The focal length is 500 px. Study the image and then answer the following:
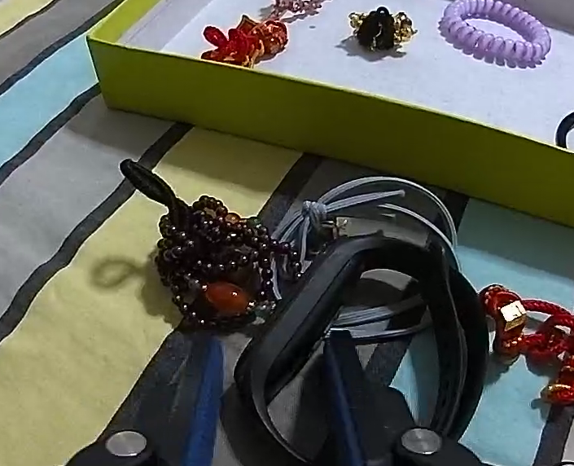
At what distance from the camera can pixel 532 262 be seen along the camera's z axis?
14.3 centimetres

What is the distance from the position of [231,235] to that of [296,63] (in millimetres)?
100

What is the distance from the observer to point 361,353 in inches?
5.00

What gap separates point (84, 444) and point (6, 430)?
0.082ft

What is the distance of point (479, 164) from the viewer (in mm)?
145

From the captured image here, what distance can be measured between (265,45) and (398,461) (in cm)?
17.3

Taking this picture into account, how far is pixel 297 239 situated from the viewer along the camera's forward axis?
0.141m

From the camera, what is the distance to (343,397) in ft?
0.310

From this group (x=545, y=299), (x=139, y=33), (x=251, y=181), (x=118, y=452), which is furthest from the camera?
(x=139, y=33)

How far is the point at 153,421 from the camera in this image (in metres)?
0.086

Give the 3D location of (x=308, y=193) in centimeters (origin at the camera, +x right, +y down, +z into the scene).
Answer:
(0.7, -1.3, 16.2)

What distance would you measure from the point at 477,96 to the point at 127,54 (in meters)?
0.136

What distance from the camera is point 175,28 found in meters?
0.222

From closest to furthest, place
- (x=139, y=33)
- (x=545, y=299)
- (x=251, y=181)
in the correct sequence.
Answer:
(x=545, y=299) → (x=251, y=181) → (x=139, y=33)

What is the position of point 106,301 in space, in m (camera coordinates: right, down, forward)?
(-0.053, 0.020, 0.139)

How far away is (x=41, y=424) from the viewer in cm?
11.7

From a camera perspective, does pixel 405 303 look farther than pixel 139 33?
No

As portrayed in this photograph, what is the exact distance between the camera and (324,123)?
6.18 inches

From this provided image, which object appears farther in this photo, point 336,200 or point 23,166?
point 23,166

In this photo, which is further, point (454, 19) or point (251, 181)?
point (454, 19)

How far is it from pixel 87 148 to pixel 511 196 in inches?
6.02

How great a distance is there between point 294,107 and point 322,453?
0.338 feet

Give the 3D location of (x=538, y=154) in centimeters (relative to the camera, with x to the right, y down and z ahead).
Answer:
(7.3, -2.2, 13.2)
